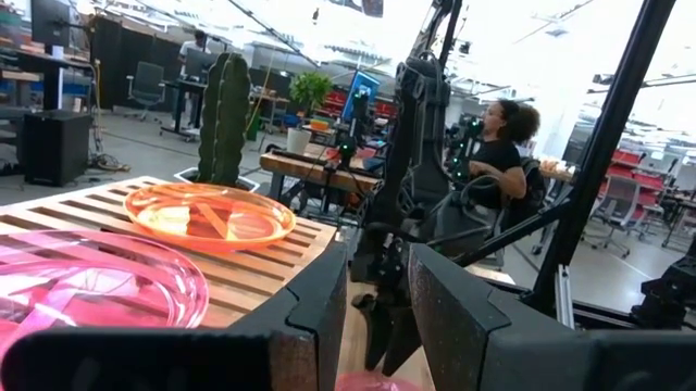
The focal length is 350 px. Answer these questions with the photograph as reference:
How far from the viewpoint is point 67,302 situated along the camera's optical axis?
0.642 ft

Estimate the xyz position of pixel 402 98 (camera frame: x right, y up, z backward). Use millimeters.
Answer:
(95, 182, -638)

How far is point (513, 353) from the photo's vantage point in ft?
0.171

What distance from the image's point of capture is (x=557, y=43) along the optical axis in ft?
13.452

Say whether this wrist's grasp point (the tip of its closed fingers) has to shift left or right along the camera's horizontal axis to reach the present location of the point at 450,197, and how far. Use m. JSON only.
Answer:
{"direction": "right", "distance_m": 0.121}

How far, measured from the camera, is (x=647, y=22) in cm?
58.1

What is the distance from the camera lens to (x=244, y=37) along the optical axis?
4.924 meters

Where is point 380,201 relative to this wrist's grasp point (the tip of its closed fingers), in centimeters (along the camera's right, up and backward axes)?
(4.9, 1.3, -58.4)

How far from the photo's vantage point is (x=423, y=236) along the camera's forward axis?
468mm

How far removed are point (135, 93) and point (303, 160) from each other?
14.710 ft

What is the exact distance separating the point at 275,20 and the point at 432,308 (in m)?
5.417

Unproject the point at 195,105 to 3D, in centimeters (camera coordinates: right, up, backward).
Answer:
(-220.2, 131.6, -497.9)

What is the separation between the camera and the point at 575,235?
0.662m

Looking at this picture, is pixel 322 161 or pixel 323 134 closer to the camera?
pixel 322 161

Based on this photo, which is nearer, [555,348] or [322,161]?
[555,348]

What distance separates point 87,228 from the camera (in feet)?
0.919

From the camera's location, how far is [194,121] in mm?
5015

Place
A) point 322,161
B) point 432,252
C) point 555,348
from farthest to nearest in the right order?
point 322,161
point 432,252
point 555,348

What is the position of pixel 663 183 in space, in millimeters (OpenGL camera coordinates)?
(4069, 200, -4513)

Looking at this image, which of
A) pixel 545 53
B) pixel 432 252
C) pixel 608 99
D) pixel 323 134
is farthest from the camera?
pixel 545 53

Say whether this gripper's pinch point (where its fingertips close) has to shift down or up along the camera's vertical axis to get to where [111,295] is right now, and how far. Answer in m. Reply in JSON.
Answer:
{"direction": "down", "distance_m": 0.040}

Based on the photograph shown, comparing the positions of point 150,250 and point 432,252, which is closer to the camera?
point 432,252

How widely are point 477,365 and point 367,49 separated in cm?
510.6

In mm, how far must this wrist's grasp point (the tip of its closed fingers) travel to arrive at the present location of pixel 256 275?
191

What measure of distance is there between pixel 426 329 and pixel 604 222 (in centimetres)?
574.6

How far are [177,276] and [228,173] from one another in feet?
1.201

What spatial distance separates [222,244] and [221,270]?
0.024 metres
